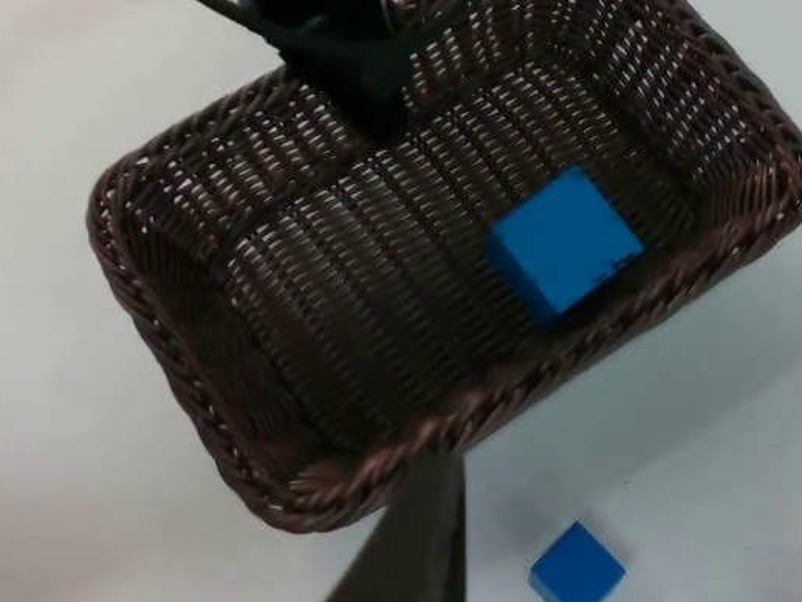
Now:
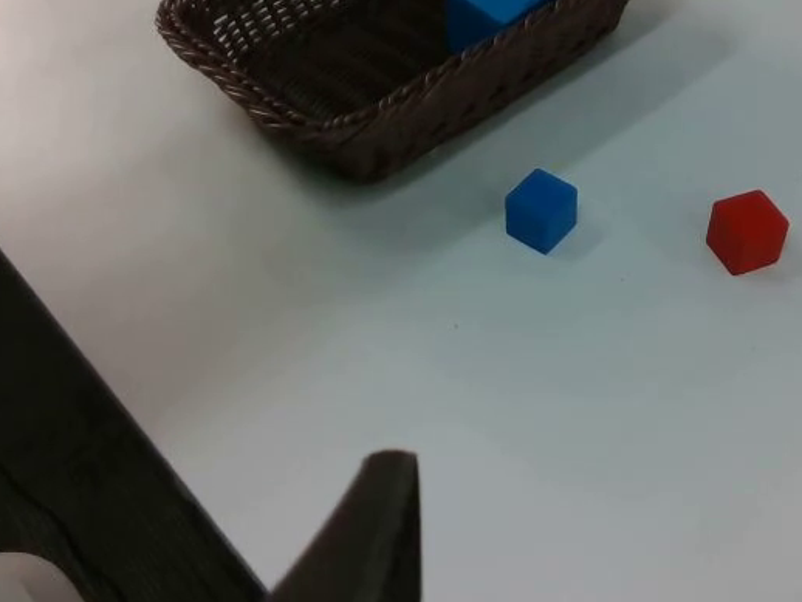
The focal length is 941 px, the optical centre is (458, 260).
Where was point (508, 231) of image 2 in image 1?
[531, 584]
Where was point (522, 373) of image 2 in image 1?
out of view
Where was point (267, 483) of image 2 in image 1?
out of view
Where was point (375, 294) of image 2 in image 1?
out of view
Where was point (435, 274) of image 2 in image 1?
out of view
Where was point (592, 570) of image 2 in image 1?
out of view
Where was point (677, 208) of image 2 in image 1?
[751, 577]
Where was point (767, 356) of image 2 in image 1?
out of view
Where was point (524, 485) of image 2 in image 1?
out of view
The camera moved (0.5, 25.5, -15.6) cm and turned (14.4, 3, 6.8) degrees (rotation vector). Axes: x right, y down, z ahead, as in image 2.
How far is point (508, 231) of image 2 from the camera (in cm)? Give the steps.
Match in image 1: (531, 584)
Lens distortion: small
With the camera's turn undone = (531, 584) rotated by (-14.4, -3, -6.8) degrees = (546, 868)
Parallax in y = 868 - 231 = 637 px
Pixels from centre = 868 - 260 = 608 px
Depth = (focal length * move down - pixels from centre * move ahead) / parallax = (941 * 25.5 - 608 * (-15.6)) / 637 = (23995.5 - (-9484.8)) / 637 = 33480.3 / 637 = 52.6 cm
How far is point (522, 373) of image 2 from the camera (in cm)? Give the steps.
Match in image 1: out of view, so can't triangulate
Depth by eye ~ 46.5 cm
